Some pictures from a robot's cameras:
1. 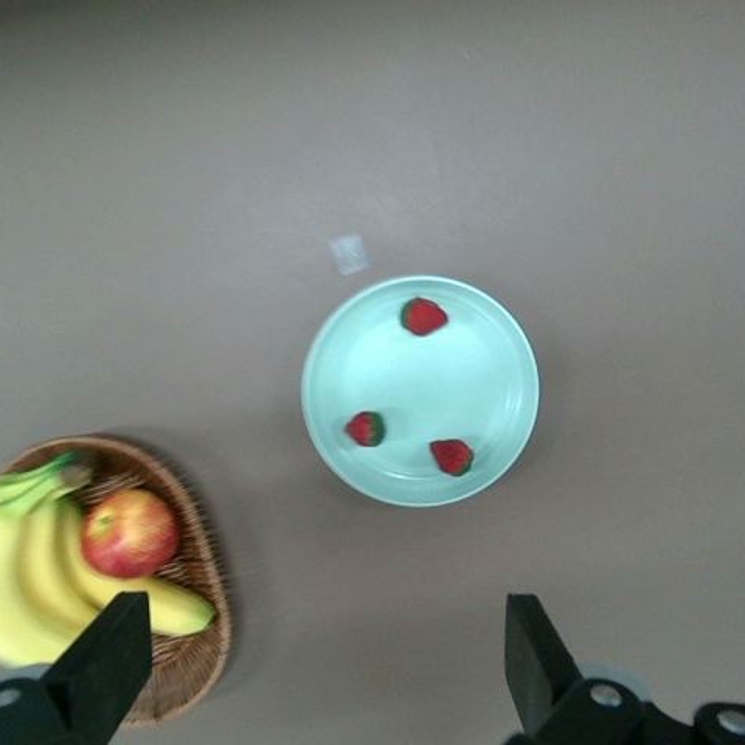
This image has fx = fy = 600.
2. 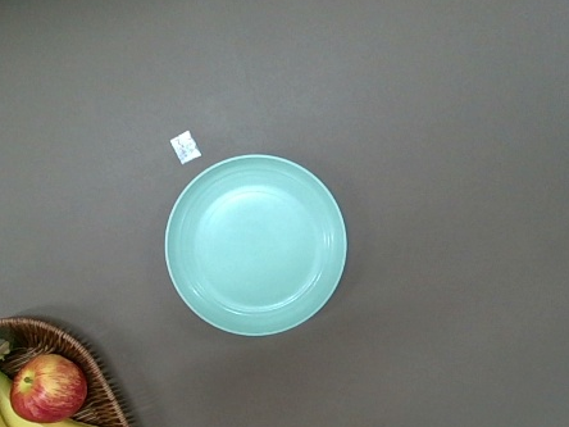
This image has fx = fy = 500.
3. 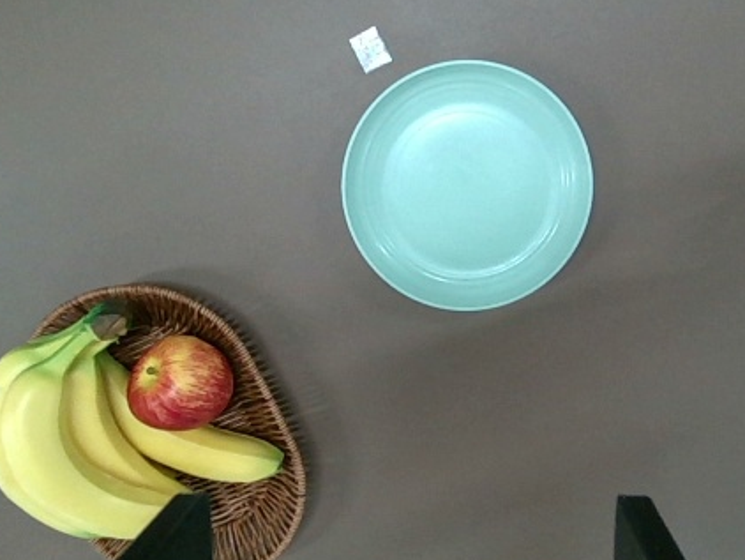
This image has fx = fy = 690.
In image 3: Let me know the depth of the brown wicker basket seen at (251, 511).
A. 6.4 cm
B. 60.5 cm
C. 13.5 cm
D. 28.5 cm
B. 60.5 cm

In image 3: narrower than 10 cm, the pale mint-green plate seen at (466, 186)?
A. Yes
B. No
B. No

